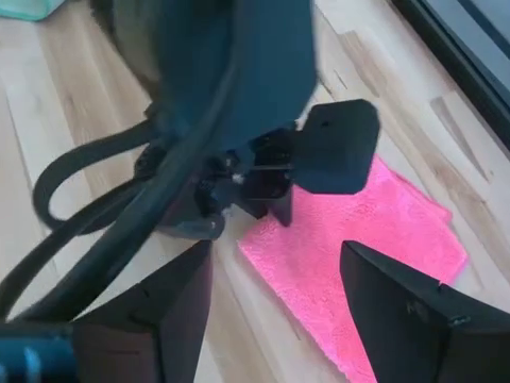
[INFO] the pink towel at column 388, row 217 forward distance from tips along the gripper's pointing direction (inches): 8
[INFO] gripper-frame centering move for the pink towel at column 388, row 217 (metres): 0.12 right / 0.08 down
